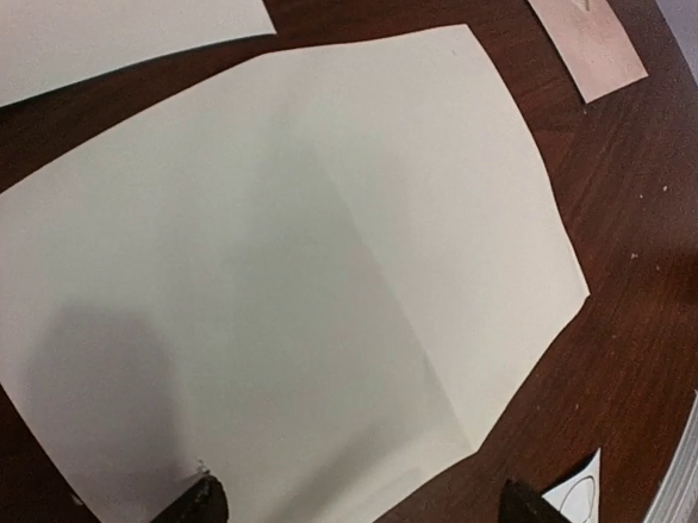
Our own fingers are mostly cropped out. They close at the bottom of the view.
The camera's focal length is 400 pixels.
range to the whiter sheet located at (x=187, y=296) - 9.6cm
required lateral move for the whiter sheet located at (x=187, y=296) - Left
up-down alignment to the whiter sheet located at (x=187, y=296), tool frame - Up: 4.7cm
